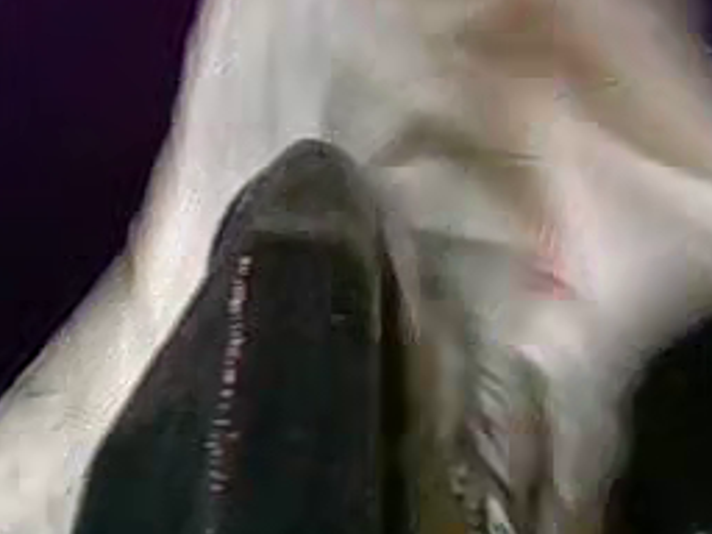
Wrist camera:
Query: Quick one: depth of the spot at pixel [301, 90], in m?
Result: 0.094
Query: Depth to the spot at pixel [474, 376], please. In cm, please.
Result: 7.6
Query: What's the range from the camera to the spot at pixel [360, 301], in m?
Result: 0.069
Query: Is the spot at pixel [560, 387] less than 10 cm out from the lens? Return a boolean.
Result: True
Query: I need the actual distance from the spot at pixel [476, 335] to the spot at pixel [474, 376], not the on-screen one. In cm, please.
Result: 0.3
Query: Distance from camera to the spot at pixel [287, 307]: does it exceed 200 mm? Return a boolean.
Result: False
